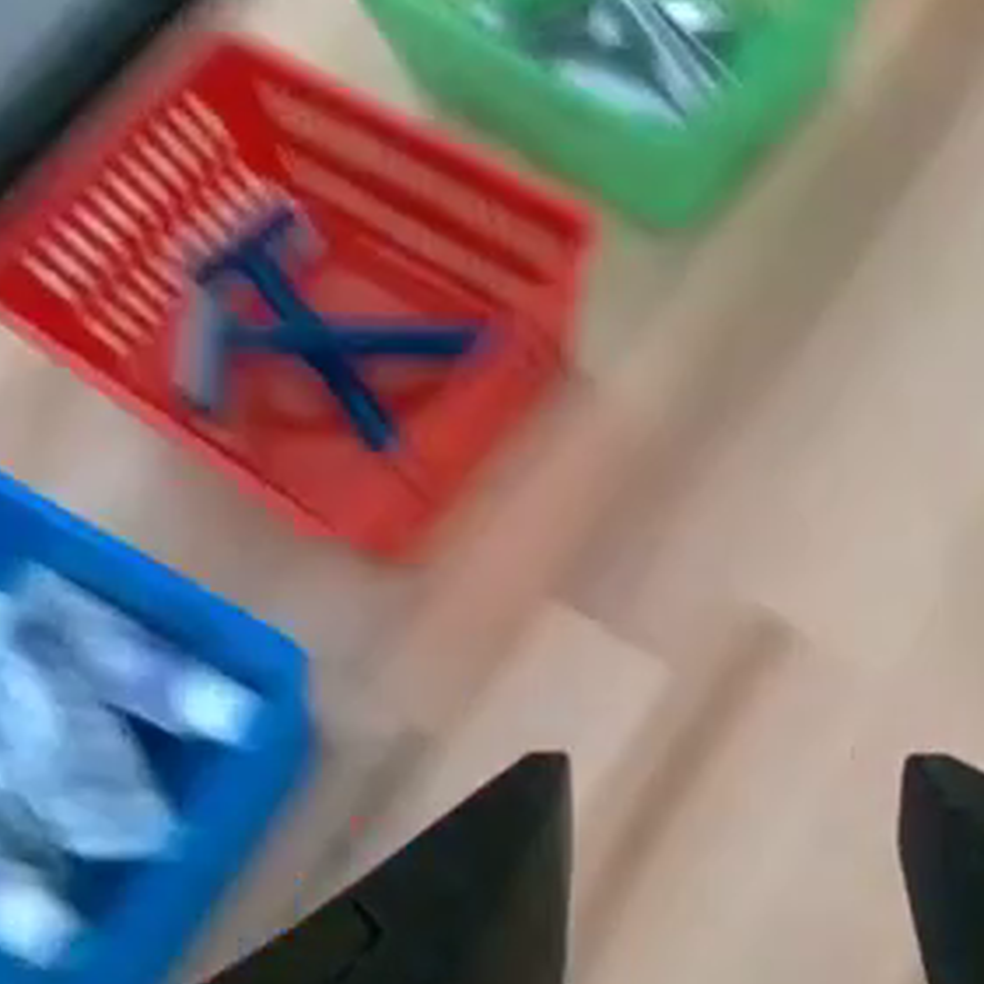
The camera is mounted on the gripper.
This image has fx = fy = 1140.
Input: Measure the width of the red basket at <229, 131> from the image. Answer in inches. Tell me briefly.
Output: 6.0 inches, roughly.
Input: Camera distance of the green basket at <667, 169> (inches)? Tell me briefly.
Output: Roughly 12.9 inches.
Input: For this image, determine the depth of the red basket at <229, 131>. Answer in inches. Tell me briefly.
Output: 13.9 inches from the camera.
